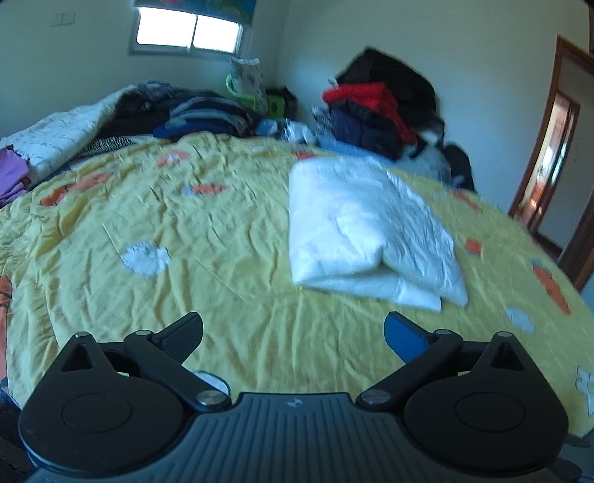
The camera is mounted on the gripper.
depth order point <310, 149> vs point <260, 126> - farther:
point <260, 126>
point <405, 345> depth (centimetres):
10.7
viewer distance to point <329, 24> (centimetres):
212.8
